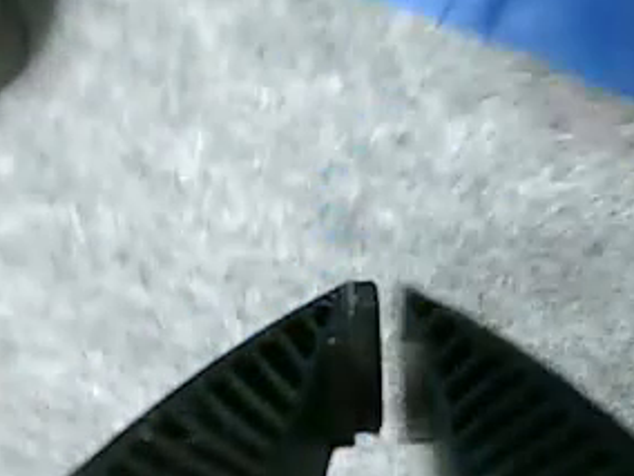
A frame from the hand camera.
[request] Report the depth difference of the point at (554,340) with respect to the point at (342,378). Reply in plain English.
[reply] Roughly 48 mm.
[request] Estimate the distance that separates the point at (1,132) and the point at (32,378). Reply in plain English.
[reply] Straight line: 57 mm.
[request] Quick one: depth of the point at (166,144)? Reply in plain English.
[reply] Roughly 149 mm from the viewpoint.
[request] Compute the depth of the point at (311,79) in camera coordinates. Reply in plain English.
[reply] Somewhere near 138 mm.
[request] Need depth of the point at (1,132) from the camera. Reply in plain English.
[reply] Its depth is about 152 mm.
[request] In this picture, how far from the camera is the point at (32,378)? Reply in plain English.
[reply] Looks like 193 mm.
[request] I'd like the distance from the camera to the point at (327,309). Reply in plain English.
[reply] Close to 127 mm.
